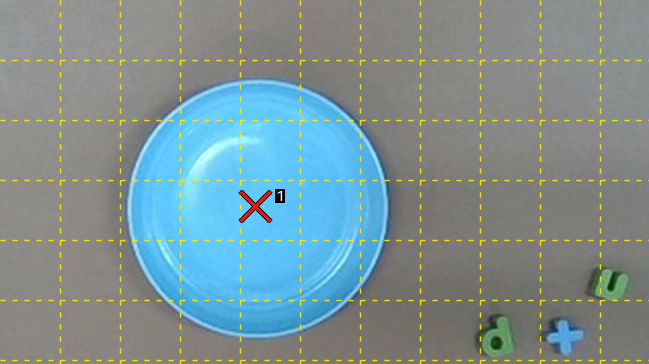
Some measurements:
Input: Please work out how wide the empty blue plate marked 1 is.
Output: 0.200 m
